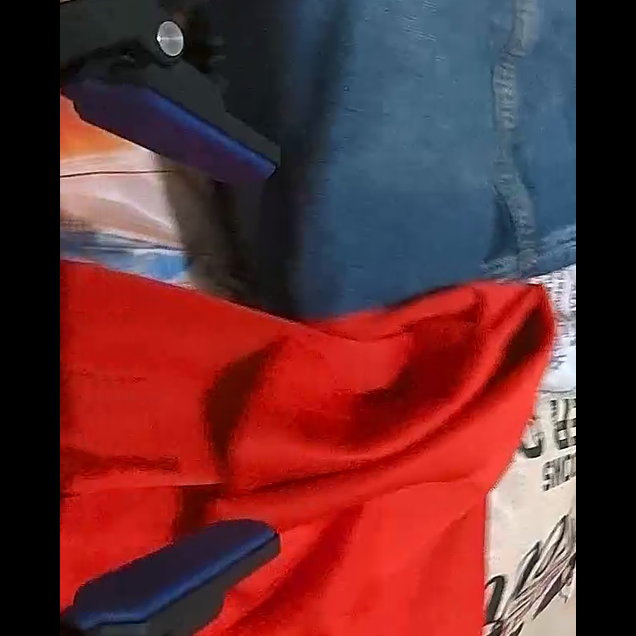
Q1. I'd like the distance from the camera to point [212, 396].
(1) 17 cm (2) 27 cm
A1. (1) 17 cm

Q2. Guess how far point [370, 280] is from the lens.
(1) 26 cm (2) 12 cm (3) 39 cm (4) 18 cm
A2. (4) 18 cm

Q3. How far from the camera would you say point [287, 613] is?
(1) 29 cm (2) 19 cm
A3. (2) 19 cm

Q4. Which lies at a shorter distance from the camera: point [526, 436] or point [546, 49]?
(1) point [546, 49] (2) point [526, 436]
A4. (1) point [546, 49]

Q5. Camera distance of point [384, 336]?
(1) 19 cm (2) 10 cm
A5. (1) 19 cm

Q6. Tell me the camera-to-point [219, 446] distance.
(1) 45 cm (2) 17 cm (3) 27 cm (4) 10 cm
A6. (2) 17 cm

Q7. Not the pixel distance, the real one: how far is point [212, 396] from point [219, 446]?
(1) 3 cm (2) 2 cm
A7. (2) 2 cm

